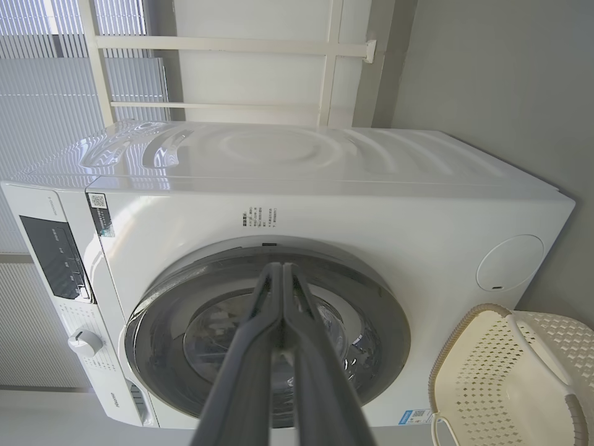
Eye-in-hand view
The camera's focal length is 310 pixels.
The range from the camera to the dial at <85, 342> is 19.1 inches.
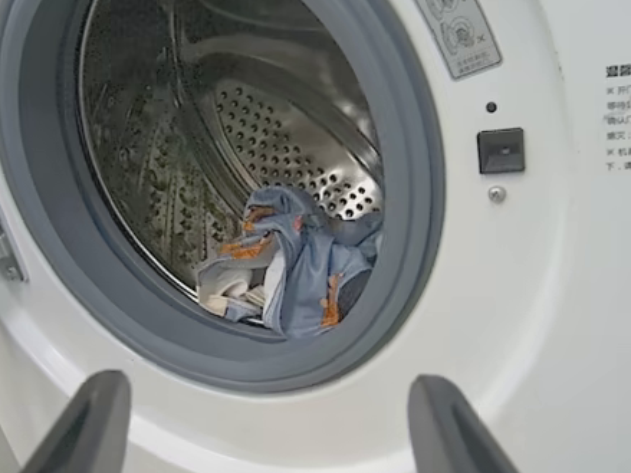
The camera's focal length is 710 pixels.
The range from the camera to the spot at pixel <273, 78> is 28.9 inches.
